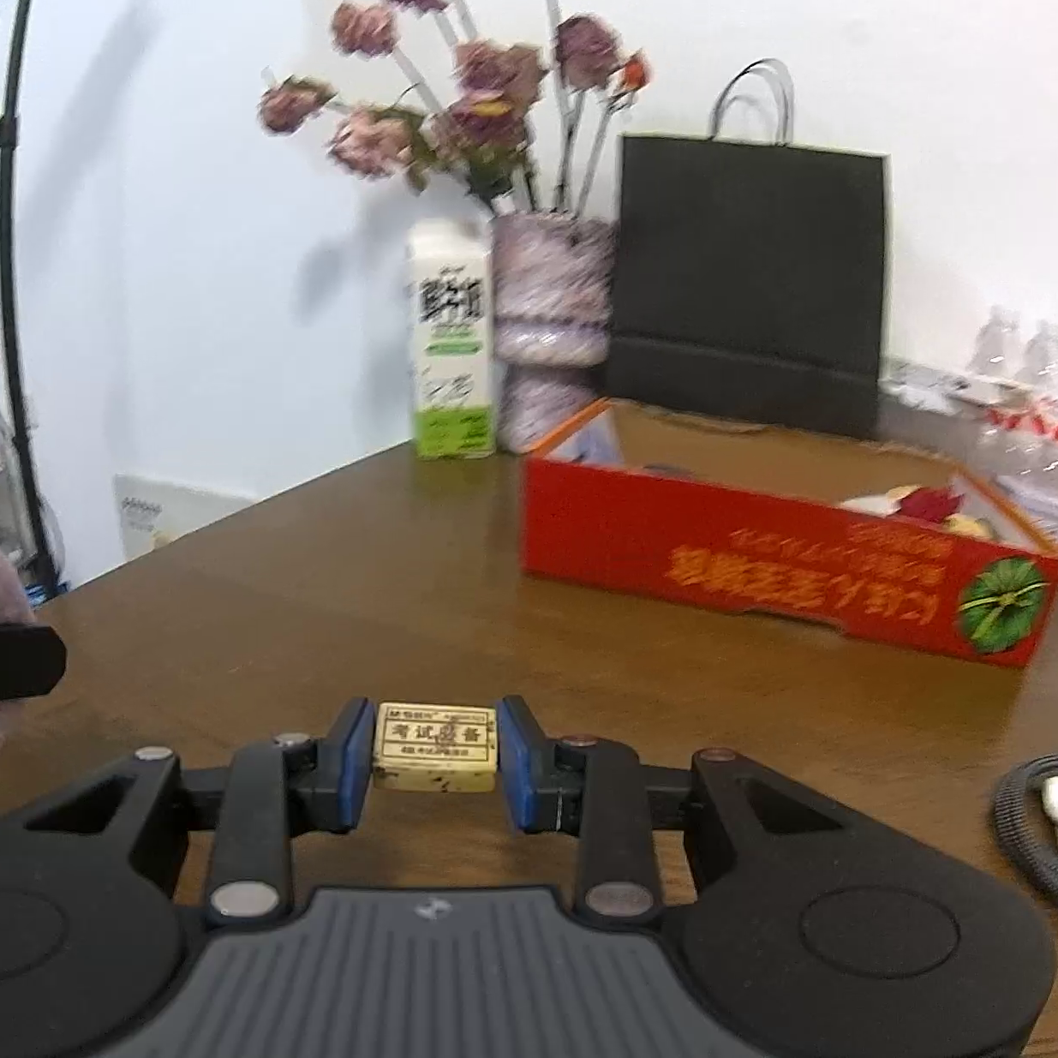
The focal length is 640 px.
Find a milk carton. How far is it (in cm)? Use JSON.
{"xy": [450, 255], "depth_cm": 54.2}
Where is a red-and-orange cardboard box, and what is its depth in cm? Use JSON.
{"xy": [716, 514], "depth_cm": 30.1}
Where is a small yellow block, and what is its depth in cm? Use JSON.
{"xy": [426, 746], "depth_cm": 12.4}
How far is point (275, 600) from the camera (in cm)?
34.1
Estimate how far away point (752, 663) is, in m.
0.275
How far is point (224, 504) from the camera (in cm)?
101.9
